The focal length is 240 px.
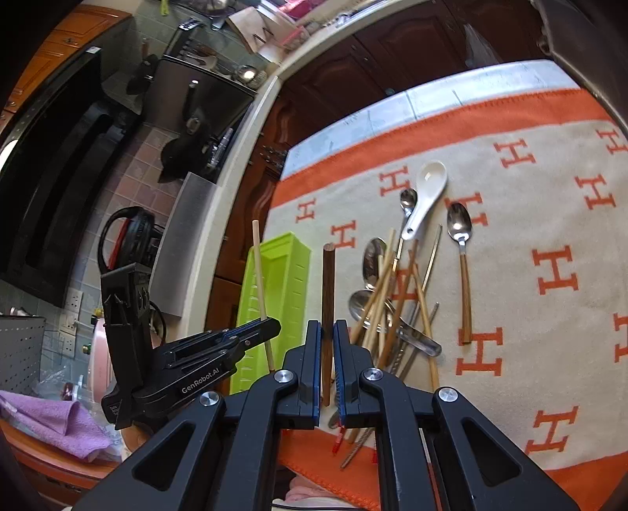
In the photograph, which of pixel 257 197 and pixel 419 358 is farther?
pixel 257 197

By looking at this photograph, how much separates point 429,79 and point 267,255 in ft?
2.945

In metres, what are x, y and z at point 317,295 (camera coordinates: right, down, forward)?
(-0.011, 0.035, 0.344)

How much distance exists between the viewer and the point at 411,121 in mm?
325

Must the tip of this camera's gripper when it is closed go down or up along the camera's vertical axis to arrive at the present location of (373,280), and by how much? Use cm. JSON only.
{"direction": "up", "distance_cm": 2.6}

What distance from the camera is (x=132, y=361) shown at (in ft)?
0.380

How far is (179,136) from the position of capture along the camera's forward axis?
582 mm

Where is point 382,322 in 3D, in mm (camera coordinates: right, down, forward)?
(61, 56, 249)

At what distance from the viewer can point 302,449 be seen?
0.269 meters

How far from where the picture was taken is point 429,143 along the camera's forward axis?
28.6cm

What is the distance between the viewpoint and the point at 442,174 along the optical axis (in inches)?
9.93

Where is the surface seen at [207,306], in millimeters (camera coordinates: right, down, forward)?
(-248, 76, 463)

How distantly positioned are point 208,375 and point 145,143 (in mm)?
1213

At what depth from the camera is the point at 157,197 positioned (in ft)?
2.796

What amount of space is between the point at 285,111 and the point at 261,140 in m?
0.227

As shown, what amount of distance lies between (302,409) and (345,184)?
365 millimetres

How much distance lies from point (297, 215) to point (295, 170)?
0.470 ft

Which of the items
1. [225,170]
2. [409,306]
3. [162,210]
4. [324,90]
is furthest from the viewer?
[162,210]

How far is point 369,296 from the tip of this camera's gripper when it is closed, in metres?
0.145

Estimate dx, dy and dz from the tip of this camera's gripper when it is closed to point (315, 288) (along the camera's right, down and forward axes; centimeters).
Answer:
(-1.5, -1.0, 22.2)

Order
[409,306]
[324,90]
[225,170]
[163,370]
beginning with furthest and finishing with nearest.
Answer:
[324,90], [225,170], [409,306], [163,370]

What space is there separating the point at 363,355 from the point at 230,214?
54.7 cm

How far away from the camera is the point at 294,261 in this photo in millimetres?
348

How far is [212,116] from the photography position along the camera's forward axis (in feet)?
2.653

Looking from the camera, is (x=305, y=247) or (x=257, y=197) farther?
(x=257, y=197)

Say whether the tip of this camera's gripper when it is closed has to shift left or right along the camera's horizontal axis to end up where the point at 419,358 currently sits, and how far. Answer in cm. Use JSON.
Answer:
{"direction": "right", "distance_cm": 9.5}

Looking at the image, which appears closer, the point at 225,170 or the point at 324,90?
the point at 225,170
